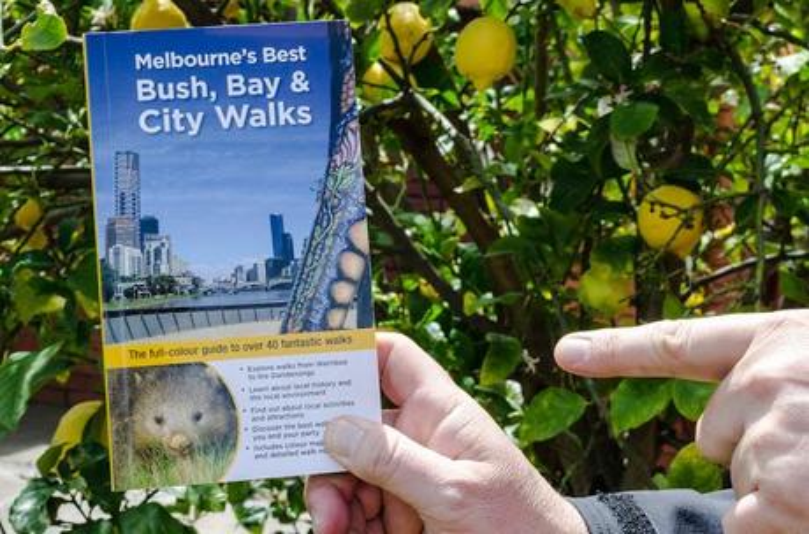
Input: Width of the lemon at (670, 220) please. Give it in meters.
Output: 0.055 m
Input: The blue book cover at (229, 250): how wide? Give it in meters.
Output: 0.147 m
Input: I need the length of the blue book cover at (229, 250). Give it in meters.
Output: 0.248 m
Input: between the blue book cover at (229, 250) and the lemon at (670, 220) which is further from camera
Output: the lemon
